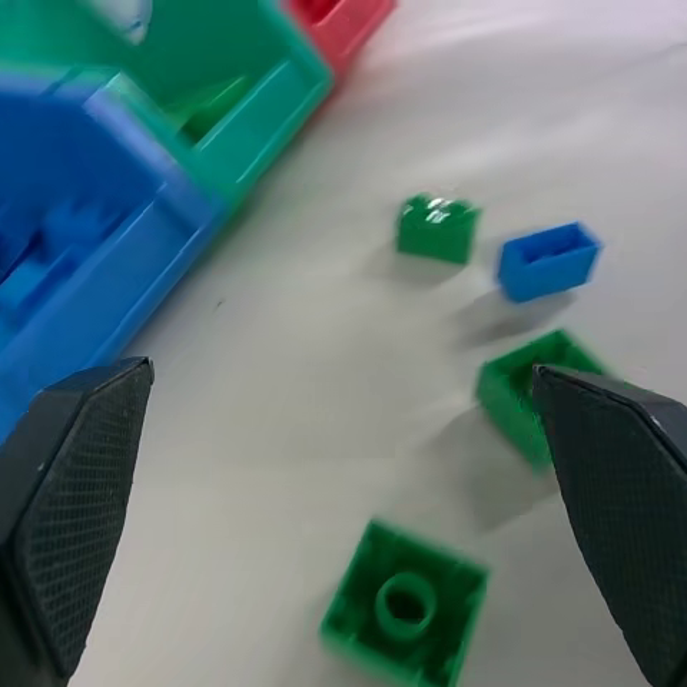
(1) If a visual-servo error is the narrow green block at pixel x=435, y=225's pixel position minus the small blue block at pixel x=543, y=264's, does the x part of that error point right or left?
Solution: left
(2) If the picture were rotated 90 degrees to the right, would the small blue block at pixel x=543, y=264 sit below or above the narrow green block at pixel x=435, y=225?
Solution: below
